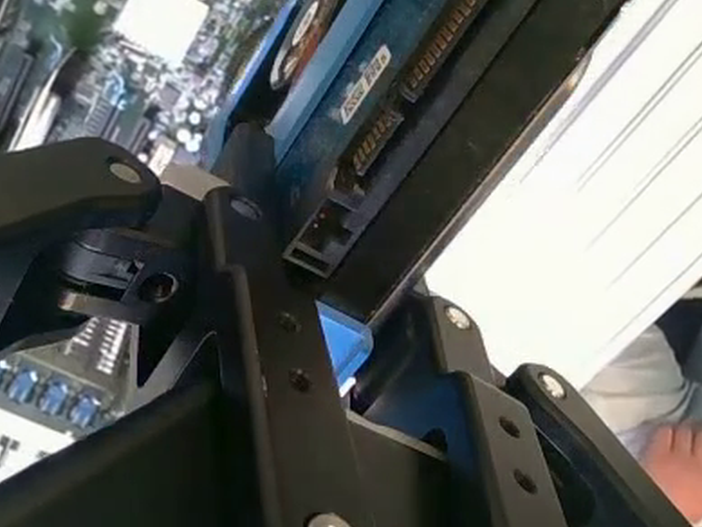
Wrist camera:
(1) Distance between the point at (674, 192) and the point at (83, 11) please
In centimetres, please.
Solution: Approximately 42.8 cm
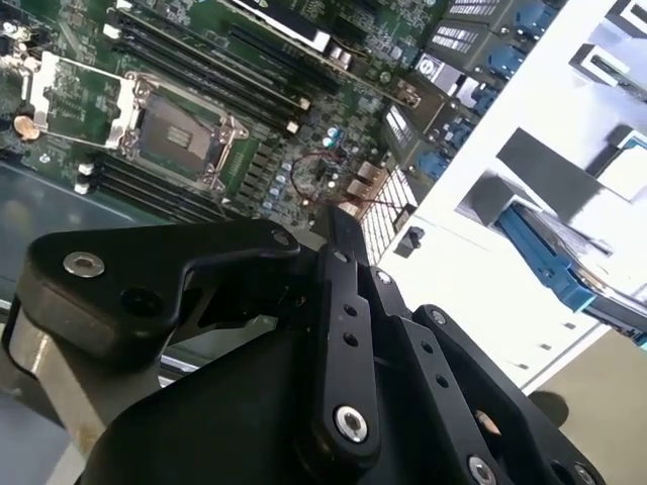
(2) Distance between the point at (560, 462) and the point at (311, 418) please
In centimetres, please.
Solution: Approximately 5.3 cm
